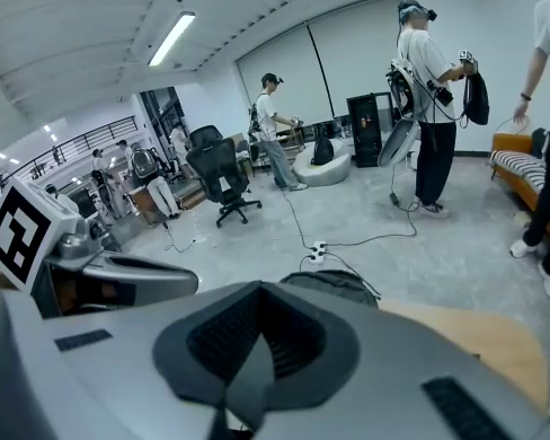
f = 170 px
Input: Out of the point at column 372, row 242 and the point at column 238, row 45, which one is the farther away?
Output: the point at column 238, row 45
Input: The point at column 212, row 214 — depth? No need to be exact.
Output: 8 ft
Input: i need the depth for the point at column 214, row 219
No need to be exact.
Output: 7 ft
